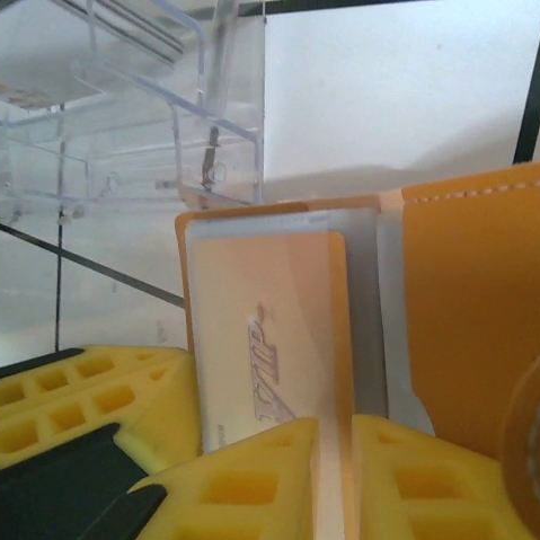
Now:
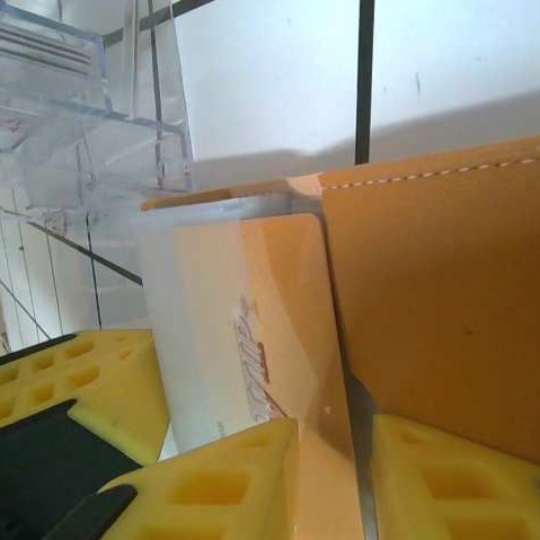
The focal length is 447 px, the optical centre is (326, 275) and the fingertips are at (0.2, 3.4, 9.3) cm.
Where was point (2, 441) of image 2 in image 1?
[41, 472]
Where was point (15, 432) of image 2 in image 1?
[54, 461]
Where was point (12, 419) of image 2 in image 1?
[44, 447]
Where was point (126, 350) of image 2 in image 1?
[157, 369]
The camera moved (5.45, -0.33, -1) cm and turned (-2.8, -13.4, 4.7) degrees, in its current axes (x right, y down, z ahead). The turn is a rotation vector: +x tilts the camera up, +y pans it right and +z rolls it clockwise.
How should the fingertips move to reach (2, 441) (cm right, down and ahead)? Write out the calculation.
Same point in image 1: (41, 472)
Lens distortion: small
Without the rotation = (41, 472) rotated by (2.8, 13.4, -4.7) degrees = (188, 444)
Disparity in x = 188 - 2 = 186 px
Pixels from centre = 188 - 326 = -138 px
Depth = (focal length * move right - pixels from centre * move ahead) / disparity = (447 * 5.45 - (-138) * (-1)) / 186 = (2436.15 - 138) / 186 = 2298.15 / 186 = 12.4 cm
Right of the camera = (x - centre x) * depth / focal length = (2 - 326) * 12.4 / 447 = -9.0 cm
Down from the camera = (y - centre y) * depth / focal length = (441 - 275) * 12.4 / 447 = 4.6 cm
From the fingertips = (right, down, depth) - fingertips = (-9.0, 4.6, 12.4) - (0.2, 3.4, 9.3) = (-9.2, 1.2, 3.1) cm
Between the fingers? no
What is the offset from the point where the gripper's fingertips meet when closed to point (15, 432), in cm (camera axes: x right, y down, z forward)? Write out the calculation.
Same point in image 1: (54, 461)
Lens distortion: small
Without the rotation = (54, 461) rotated by (2.8, 13.4, -4.7) degrees = (198, 434)
Disparity in x = 198 - 15 = 183 px
Pixels from centre = 198 - 326 = -128 px
Depth = (focal length * move right - pixels from centre * move ahead) / disparity = (447 * 5.45 - (-128) * (-1)) / 183 = (2436.15 - 128) / 183 = 2308.15 / 183 = 12.6 cm
Right of the camera ~ -8.9 cm
Down from the camera ~ 4.5 cm
From the fingertips = (right, down, depth) - fingertips = (-8.9, 4.5, 12.6) - (0.2, 3.4, 9.3) = (-9.1, 1.1, 3.3) cm
Between the fingers? no
